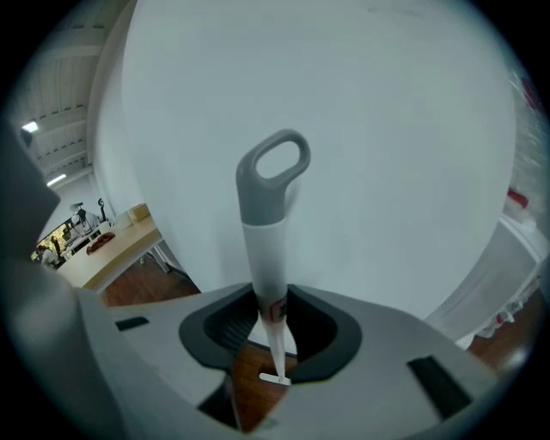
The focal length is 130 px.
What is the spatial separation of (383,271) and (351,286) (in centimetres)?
3.7

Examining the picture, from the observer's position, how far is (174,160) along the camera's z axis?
4.54 inches

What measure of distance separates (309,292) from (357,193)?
0.077 meters

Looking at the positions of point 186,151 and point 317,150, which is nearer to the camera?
point 317,150

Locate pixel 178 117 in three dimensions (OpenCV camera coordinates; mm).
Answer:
(-95, -100, 89)

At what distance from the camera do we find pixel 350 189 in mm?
78

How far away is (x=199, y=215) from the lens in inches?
5.53

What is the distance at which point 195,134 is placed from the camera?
94 mm

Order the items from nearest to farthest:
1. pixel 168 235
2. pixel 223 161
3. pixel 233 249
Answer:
1. pixel 223 161
2. pixel 233 249
3. pixel 168 235

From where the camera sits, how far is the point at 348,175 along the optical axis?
0.074m

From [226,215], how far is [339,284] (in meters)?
0.136

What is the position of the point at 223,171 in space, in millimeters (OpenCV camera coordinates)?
(-44, -40, 102)

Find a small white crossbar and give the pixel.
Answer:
(276, 378)

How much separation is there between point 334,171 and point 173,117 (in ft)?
0.527

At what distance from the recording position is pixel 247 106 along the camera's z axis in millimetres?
72

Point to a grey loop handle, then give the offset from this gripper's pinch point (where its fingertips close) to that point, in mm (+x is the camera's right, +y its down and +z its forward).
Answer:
[276,168], offset (7, -89, -20)

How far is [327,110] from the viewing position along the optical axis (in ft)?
0.197

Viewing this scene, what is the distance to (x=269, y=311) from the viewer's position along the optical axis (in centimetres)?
9.1

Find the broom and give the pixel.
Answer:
(268, 257)
